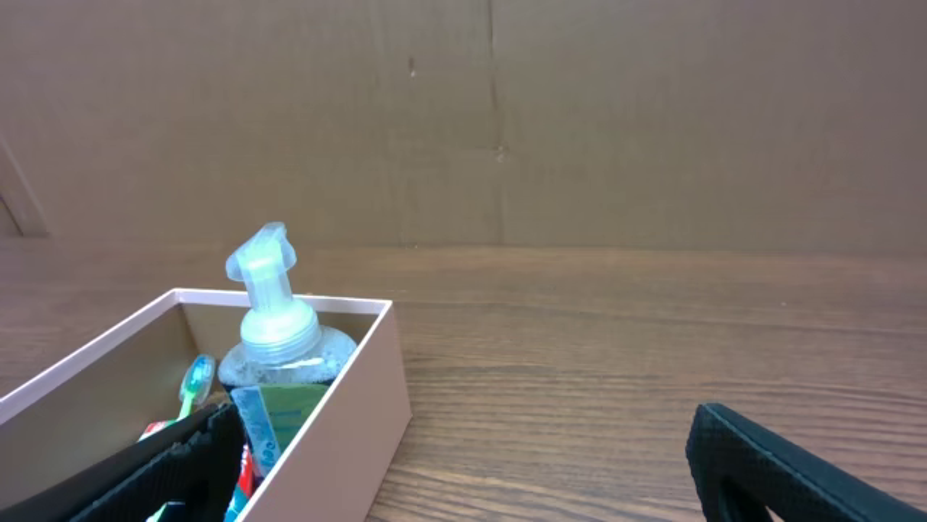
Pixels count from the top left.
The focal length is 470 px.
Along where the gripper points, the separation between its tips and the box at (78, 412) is 16.4 centimeters.
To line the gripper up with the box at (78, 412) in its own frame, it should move 25.2 centimeters left and 14.8 centimeters down.
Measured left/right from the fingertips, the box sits 25.2 centimeters left.
